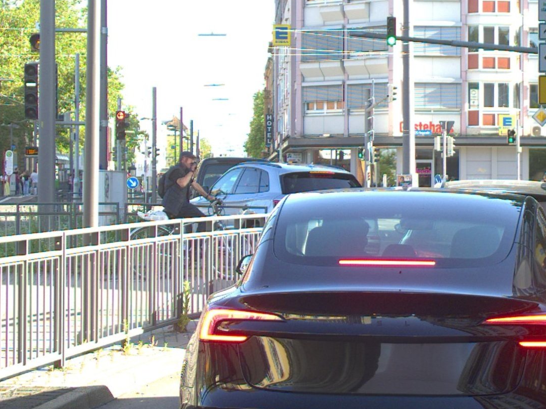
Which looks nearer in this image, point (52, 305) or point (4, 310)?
point (4, 310)

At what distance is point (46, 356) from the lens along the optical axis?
11.2 metres

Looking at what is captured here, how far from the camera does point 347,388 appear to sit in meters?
6.87

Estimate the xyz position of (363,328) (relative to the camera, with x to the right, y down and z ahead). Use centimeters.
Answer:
(36, 50, 693)

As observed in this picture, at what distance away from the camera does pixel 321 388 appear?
6781 mm

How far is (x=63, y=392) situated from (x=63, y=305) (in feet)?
2.77

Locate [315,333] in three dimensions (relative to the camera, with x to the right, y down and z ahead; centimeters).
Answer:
(17, 52, 692)

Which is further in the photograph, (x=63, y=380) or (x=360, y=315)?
(x=63, y=380)

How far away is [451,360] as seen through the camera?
682 cm

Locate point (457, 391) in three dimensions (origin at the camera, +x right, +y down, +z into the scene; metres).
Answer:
(0.72, 0.73, 6.75)

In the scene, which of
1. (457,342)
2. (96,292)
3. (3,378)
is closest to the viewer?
(457,342)

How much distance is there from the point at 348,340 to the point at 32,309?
4476mm

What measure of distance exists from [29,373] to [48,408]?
68 cm

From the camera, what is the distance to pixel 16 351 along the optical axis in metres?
10.7

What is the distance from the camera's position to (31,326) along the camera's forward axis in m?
11.0

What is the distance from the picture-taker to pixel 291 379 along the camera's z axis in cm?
691

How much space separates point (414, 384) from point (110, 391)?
4.52 m

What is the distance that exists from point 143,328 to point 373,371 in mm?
6511

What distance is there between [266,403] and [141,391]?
4719 millimetres

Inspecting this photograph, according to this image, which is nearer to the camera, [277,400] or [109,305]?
[277,400]

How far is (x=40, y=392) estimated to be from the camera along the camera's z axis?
10879 mm

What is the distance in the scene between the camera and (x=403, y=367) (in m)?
6.83

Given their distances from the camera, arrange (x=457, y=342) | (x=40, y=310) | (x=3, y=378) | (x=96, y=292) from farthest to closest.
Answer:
(x=96, y=292) > (x=40, y=310) > (x=3, y=378) > (x=457, y=342)
